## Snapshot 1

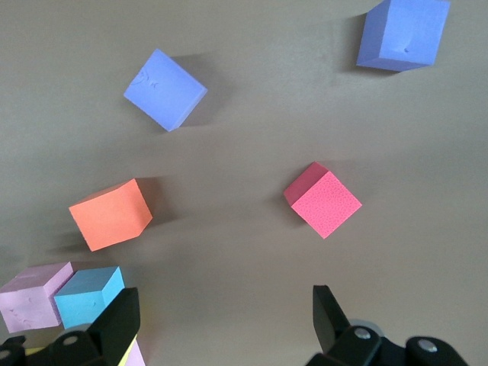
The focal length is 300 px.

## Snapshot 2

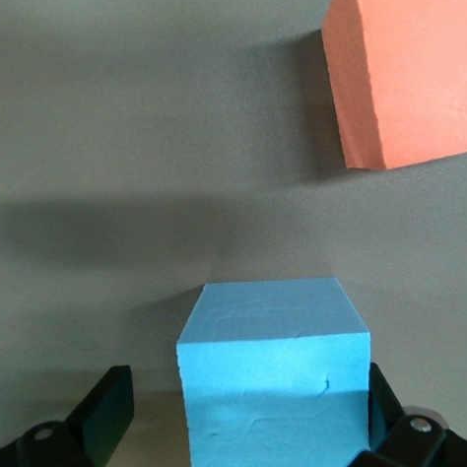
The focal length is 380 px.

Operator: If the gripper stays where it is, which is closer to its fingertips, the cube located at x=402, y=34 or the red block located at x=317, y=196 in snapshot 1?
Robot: red block
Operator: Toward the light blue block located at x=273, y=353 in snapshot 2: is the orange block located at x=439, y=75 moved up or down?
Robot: down
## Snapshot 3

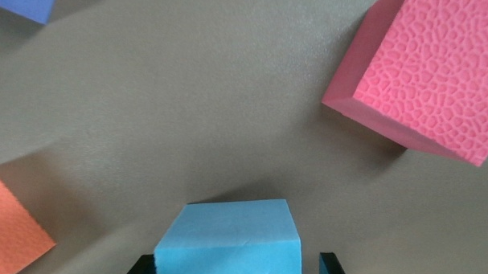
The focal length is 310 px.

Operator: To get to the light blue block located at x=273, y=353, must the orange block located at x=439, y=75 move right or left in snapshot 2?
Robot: left
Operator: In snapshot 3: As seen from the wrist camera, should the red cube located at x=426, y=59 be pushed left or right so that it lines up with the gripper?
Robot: left
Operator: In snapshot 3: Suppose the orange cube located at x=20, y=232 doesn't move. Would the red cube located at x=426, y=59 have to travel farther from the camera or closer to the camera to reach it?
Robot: farther
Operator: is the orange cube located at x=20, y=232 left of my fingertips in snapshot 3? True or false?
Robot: True
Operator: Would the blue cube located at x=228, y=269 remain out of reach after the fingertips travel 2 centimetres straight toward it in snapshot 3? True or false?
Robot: True
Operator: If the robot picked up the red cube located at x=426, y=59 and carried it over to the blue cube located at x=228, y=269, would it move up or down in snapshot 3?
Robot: down
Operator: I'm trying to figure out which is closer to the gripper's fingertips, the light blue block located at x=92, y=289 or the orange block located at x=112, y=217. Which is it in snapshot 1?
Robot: orange block
